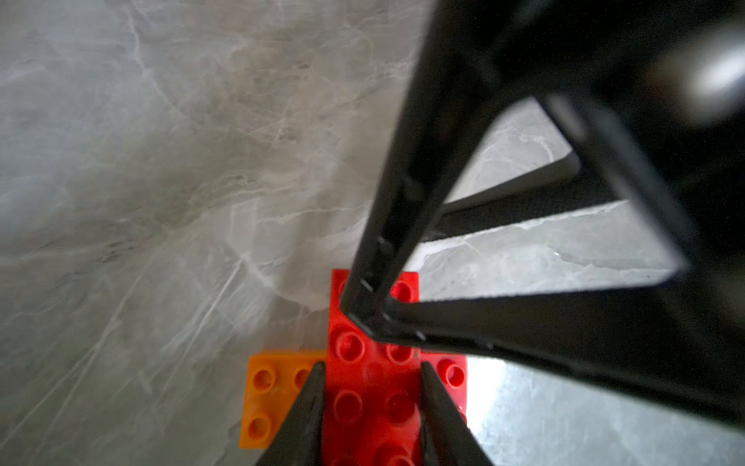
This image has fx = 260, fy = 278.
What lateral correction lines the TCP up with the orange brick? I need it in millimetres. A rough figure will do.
left: 38
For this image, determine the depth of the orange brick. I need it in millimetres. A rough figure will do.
108
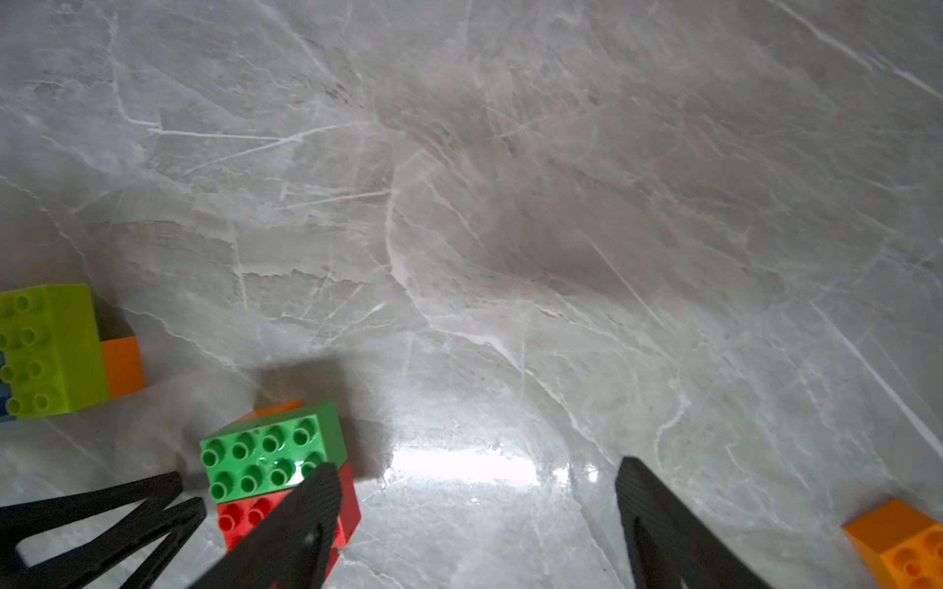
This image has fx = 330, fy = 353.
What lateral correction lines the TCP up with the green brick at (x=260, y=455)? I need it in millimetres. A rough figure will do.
left: 106
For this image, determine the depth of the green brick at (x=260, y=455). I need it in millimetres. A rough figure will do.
166
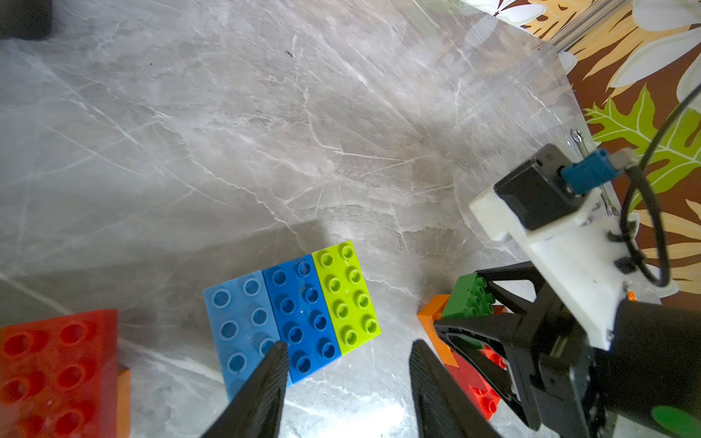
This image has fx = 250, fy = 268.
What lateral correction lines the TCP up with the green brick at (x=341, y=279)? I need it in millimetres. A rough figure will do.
left: 5
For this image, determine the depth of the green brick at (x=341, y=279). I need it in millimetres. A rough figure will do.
166
